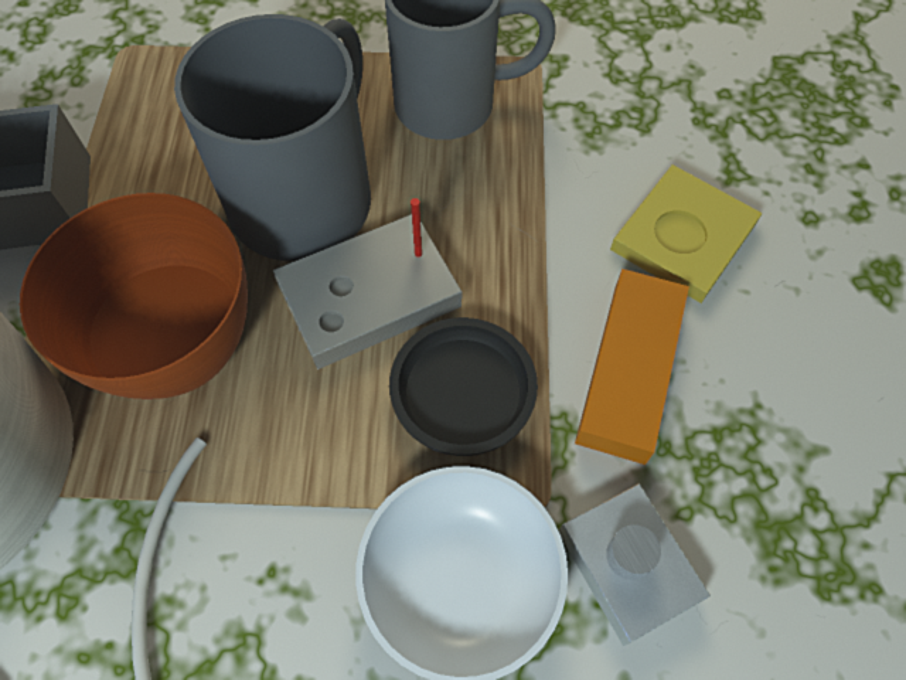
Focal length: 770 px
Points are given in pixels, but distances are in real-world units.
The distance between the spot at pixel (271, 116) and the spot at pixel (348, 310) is 5.4 in.
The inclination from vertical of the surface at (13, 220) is 0°.
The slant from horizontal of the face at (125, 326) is 0°.
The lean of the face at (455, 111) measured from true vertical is 0°.
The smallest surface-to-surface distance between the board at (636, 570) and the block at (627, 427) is 0.7 in.
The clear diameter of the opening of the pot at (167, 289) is 4.1 in.
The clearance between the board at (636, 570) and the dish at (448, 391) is 1.9 in.
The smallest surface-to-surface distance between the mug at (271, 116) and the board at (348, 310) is 0.3 in.
